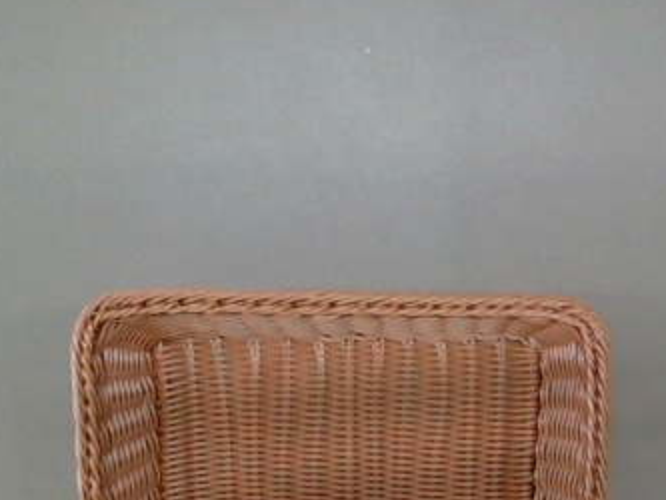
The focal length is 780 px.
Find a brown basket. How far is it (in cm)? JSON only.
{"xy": [351, 473], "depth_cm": 56.7}
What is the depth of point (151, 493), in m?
0.557
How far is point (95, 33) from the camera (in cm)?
51.7
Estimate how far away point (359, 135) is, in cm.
53.2
